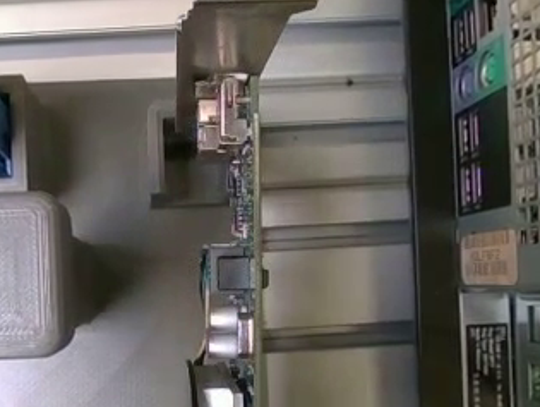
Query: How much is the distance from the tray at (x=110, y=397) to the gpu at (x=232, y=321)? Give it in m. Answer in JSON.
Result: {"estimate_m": 0.114}
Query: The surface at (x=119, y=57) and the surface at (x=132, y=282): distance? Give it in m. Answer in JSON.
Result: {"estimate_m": 0.087}
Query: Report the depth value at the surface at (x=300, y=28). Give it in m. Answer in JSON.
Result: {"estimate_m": 0.277}
